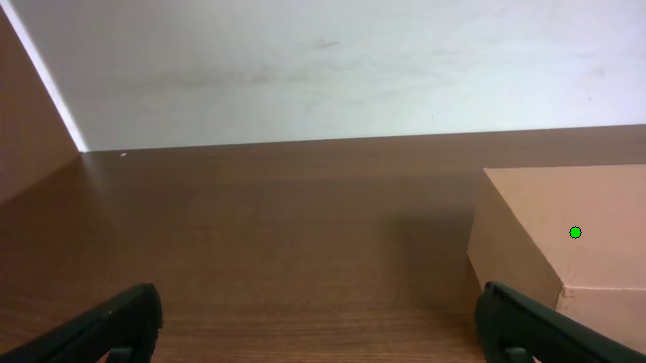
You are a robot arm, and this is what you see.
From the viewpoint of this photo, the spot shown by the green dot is 0.209 meters away.
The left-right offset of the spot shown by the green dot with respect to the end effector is 0.163 meters right.
